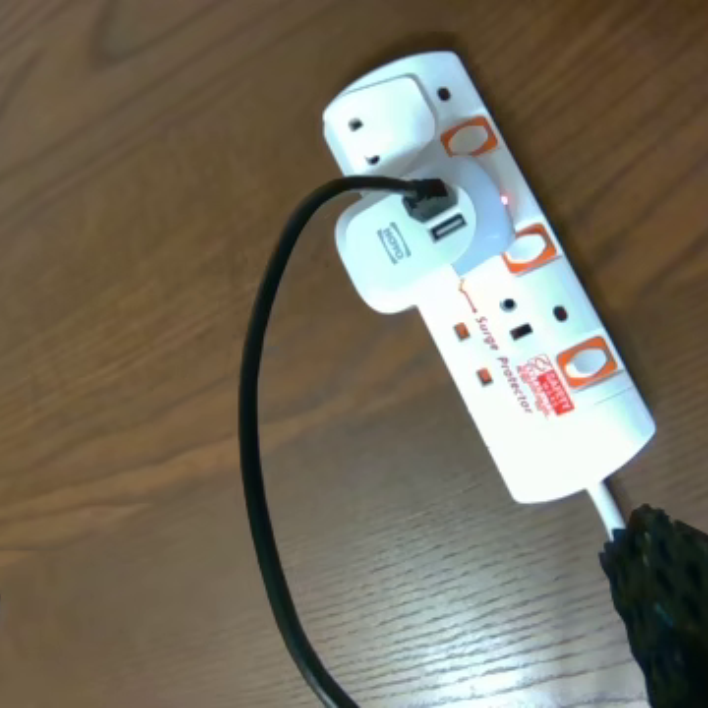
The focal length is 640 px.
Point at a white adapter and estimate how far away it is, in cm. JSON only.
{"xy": [482, 274], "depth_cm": 27.6}
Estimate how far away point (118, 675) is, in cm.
40.0
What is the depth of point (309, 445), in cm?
34.0
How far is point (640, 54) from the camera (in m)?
0.27
